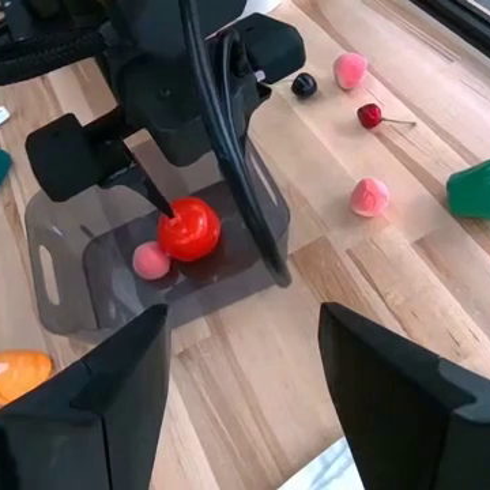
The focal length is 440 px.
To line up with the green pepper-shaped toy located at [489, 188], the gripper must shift right.
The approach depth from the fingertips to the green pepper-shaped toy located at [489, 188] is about nine inches.
